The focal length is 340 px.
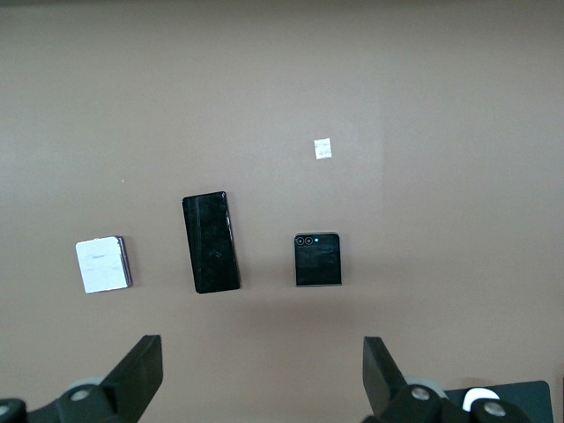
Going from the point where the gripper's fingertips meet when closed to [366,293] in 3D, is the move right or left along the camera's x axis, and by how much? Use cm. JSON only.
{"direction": "right", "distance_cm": 14.0}

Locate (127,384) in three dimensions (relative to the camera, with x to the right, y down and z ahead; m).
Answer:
(-0.055, 0.059, 0.118)

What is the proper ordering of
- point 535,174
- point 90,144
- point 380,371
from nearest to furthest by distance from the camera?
point 380,371
point 535,174
point 90,144

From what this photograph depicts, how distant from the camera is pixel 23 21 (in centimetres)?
54.6

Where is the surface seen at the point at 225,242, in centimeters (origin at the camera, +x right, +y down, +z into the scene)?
(-9.4, 4.3, 54.2)

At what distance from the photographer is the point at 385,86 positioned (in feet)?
1.701

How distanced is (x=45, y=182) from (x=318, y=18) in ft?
1.688

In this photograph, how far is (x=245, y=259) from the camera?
1.809ft

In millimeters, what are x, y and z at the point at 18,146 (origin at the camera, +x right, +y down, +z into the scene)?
(-442, -114, 560)

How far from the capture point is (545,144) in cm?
51.1

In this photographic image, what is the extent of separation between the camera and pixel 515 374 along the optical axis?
1.757 feet

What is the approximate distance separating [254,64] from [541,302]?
0.580 meters

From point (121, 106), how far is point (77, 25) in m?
0.145

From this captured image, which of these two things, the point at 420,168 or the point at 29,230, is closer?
the point at 420,168

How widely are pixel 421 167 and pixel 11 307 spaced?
2.357 ft

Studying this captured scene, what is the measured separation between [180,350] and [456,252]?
473 millimetres

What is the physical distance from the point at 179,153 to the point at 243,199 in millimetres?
127

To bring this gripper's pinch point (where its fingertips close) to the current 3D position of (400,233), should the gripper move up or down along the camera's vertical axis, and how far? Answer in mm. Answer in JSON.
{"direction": "up", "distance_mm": 35}

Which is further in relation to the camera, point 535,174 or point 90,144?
point 90,144

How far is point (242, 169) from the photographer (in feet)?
1.776

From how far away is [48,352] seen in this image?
0.581 metres

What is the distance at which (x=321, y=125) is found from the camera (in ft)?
1.734

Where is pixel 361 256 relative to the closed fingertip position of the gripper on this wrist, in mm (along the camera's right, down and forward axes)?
(132, 2, 375)

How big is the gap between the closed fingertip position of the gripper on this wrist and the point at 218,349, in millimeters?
441

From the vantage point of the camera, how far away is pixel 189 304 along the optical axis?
56.2cm

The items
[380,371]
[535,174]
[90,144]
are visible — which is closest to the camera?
[380,371]
